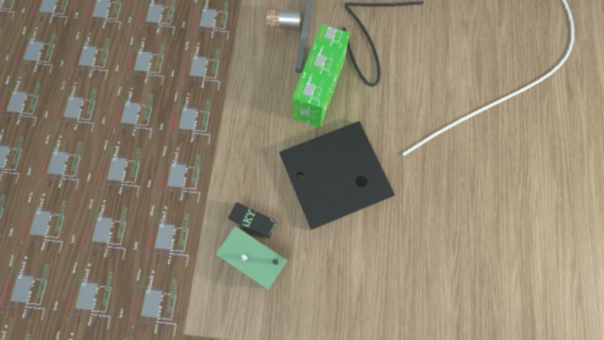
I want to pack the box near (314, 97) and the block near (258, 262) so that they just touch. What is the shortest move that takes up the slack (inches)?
About 8 in
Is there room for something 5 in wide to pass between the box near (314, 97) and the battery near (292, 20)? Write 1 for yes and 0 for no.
0
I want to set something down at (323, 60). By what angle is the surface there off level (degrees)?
About 0°
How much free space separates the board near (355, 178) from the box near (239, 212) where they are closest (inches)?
About 2 in
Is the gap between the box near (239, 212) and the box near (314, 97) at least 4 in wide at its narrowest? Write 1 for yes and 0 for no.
1
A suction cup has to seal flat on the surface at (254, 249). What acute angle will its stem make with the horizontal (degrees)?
About 90°
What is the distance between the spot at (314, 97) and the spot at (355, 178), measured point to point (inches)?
About 6 in
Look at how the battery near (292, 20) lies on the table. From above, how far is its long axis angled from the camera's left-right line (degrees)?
About 4°
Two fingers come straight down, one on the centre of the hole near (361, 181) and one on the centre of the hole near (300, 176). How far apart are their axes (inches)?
About 4 in
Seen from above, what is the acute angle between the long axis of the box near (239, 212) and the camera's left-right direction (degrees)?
About 25°
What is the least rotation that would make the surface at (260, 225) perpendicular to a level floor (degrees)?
About 89°
